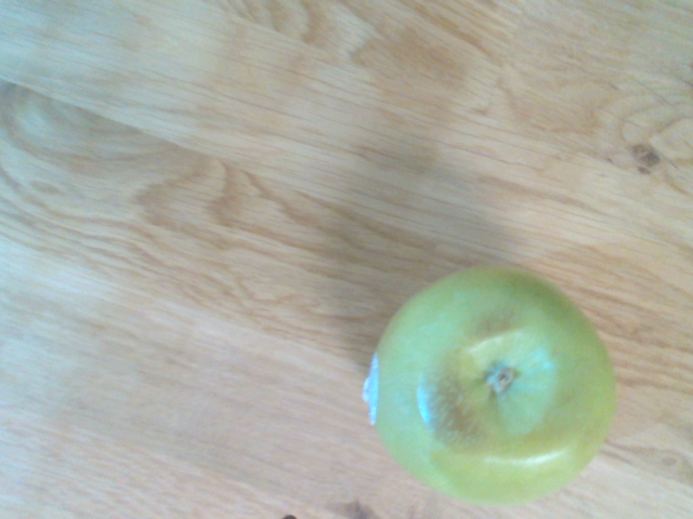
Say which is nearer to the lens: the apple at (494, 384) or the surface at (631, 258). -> The apple at (494, 384) sits closer.
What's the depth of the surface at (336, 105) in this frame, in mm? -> The camera is 244 millimetres from the surface at (336, 105).
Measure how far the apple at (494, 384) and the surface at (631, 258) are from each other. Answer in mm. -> About 117 millimetres, straight-line.
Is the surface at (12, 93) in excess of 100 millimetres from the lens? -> Yes.
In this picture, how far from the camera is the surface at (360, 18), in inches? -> I'd say 9.7 inches.
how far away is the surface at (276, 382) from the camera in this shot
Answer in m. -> Around 0.242 metres.
